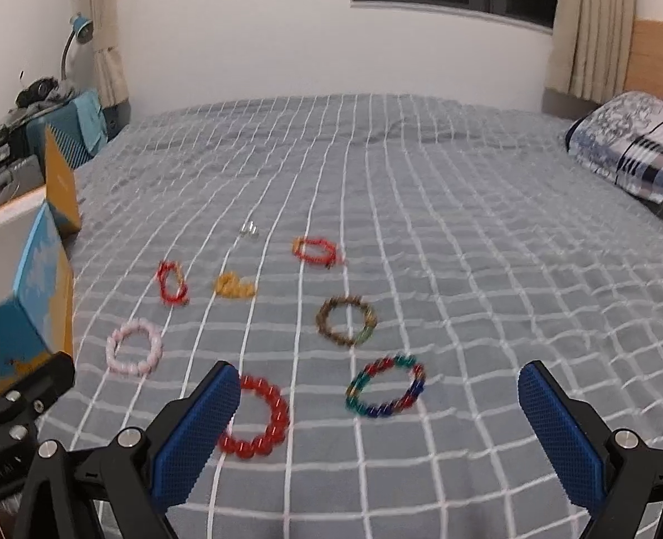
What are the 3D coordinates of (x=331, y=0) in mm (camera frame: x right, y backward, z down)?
(-42, -954, -956)

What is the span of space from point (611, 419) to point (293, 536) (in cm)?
25.9

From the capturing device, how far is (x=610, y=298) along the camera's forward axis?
314mm

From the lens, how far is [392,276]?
0.379 meters

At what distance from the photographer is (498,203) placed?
1.789 ft

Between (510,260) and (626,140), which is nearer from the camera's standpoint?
(510,260)

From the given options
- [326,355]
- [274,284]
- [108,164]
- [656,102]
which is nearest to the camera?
[326,355]

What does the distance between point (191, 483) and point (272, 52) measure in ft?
4.361

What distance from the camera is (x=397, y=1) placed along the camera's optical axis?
954 mm

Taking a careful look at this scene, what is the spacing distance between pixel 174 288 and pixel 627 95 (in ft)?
4.116

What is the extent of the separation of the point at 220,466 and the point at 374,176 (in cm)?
60.3

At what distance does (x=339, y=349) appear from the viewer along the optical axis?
0.985 feet

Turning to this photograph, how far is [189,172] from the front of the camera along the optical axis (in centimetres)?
76.5

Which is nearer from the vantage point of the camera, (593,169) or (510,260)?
(510,260)

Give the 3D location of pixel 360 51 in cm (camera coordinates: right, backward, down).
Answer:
(7.5, -105.7, -78.2)

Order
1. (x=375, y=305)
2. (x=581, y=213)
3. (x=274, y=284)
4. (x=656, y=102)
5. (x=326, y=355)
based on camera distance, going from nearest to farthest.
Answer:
(x=326, y=355)
(x=375, y=305)
(x=274, y=284)
(x=581, y=213)
(x=656, y=102)

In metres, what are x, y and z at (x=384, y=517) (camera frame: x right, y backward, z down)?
(0.026, -0.170, 0.152)

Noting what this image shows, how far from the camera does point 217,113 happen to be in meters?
1.117

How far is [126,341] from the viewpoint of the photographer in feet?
1.030

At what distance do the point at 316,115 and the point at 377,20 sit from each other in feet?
1.440

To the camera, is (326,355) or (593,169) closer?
(326,355)

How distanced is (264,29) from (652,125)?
50.83 inches

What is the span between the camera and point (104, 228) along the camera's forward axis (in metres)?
0.534
